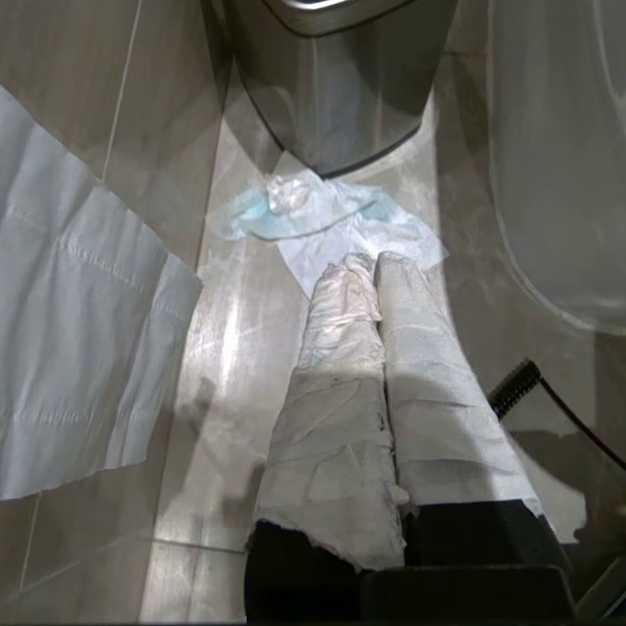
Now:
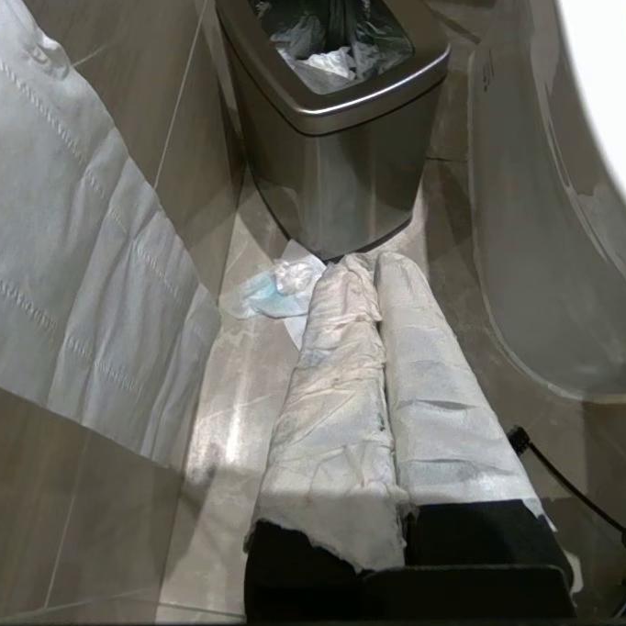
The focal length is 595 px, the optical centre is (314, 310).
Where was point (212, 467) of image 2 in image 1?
[204, 403]
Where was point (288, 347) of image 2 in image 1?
[283, 274]
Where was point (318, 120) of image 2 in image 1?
[315, 17]
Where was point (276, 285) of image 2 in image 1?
[269, 204]
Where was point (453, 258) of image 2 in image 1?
[466, 171]
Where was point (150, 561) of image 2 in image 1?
[141, 505]
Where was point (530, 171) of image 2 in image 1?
[567, 77]
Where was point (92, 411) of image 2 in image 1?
[16, 476]
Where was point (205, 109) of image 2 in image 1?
out of view
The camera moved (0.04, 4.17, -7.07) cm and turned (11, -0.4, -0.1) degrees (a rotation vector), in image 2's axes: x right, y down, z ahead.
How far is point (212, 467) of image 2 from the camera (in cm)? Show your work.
In image 1: (204, 403)
Lens distortion: small
Without the rotation = (204, 403) rotated by (-11, 0.4, 0.1) degrees = (203, 525)
Disparity in y = 525 - 467 = 58 px
Pixels from centre = 525 - 310 = 215 px
Depth = (focal length * move down - pixels from centre * move ahead) / disparity = (595 * 4.17 - 215 * (-7.07)) / 58 = (2481.15 - (-1520.05)) / 58 = 4001.2 / 58 = 69.0 cm
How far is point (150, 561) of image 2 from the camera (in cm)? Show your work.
In image 1: (141, 505)
Lens distortion: small
Without the rotation = (141, 505) rotated by (-11, 0.4, 0.1) degrees = (130, 641)
Disparity in y = 641 - 561 = 80 px
Pixels from centre = 641 - 310 = 331 px
Depth = (focal length * move down - pixels from centre * move ahead) / disparity = (595 * 4.17 - 331 * (-7.07)) / 80 = (2481.15 - (-2340.17)) / 80 = 4821.32 / 80 = 60.3 cm
